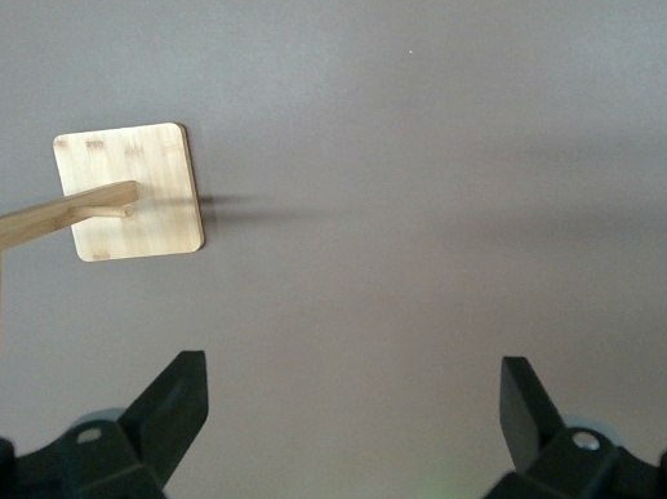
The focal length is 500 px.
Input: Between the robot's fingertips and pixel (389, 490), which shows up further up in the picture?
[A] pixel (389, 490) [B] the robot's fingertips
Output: B
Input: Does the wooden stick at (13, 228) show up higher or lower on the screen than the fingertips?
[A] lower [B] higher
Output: B
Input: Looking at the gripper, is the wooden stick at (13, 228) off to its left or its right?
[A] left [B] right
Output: A
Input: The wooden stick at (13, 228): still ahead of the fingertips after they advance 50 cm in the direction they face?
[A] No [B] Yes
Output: A
